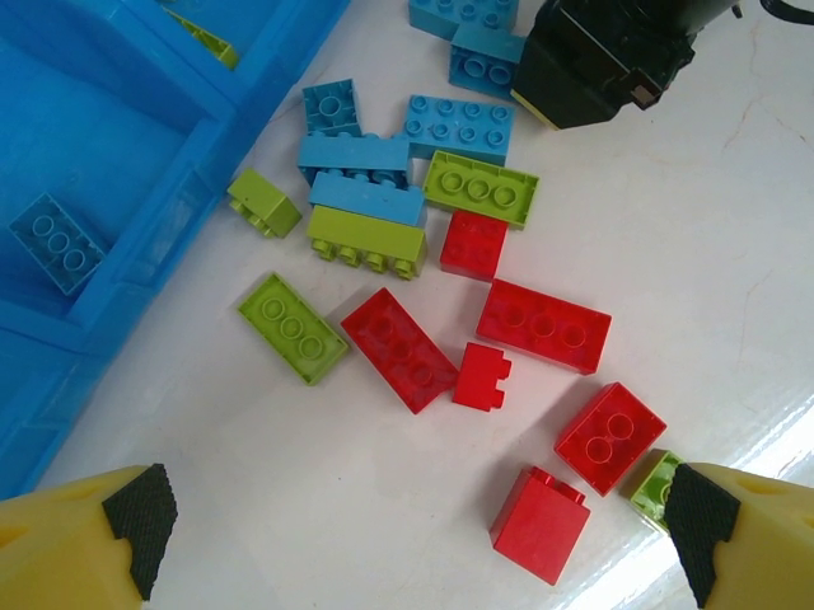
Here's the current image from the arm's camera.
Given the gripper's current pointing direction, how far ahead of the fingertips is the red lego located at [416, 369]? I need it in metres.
0.153
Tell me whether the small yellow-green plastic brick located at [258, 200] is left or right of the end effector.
left
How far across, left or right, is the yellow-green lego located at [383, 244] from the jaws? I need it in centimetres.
left by 1.6
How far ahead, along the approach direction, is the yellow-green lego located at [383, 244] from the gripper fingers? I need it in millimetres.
187
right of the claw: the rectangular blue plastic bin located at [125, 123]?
No
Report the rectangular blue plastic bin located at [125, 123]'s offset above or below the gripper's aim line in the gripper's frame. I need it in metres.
up by 0.037
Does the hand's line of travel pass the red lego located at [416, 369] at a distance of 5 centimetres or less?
No
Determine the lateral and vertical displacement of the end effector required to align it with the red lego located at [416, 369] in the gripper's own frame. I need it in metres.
right by 0.002, down by 0.072
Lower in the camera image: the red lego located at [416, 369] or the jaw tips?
The jaw tips
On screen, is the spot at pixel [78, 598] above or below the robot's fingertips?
Below
